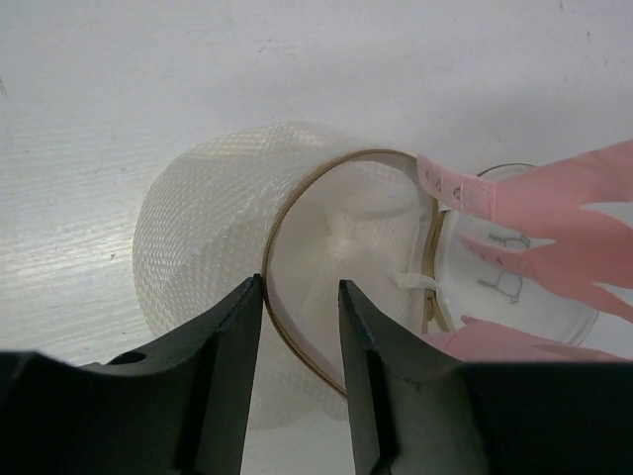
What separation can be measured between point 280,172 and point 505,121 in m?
0.197

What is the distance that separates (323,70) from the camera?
11.22 inches

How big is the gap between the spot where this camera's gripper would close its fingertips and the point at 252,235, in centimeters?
10.4

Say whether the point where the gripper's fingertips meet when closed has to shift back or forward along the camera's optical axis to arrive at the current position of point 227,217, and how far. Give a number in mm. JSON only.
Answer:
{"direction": "forward", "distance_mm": 95}

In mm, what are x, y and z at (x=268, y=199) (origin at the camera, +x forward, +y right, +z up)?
(252, -30, 26)

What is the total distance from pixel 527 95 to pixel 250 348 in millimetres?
325

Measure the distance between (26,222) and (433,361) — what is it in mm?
257

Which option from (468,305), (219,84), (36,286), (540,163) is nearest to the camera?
(36,286)

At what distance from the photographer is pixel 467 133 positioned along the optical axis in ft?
1.013

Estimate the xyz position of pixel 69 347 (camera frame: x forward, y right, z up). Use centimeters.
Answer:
(23.3, -14.9, -6.6)

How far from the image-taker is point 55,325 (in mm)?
232

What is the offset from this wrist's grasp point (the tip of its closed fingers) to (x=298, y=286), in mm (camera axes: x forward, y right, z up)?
(111, -5, -13)

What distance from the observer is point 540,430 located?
0.030 meters

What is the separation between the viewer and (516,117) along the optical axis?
321 mm

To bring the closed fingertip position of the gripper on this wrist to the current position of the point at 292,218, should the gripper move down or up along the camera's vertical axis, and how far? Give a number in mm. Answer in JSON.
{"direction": "up", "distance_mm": 32}

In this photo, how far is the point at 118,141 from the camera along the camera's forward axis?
0.816ft

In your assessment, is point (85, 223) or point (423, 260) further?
point (423, 260)

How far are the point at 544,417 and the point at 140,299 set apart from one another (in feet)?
0.821

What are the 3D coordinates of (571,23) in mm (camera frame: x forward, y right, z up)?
(342, 229, 194)

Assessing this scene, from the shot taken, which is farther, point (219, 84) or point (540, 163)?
point (540, 163)

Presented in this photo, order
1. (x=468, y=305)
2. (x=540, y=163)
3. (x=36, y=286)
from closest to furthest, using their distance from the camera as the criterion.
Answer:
1. (x=36, y=286)
2. (x=468, y=305)
3. (x=540, y=163)

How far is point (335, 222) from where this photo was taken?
0.271 meters

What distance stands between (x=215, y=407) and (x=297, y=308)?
0.571 feet

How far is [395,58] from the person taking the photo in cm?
29.9

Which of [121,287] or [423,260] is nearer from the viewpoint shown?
[121,287]

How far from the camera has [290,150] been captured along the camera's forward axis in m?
0.271

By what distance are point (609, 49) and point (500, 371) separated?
44.6 cm
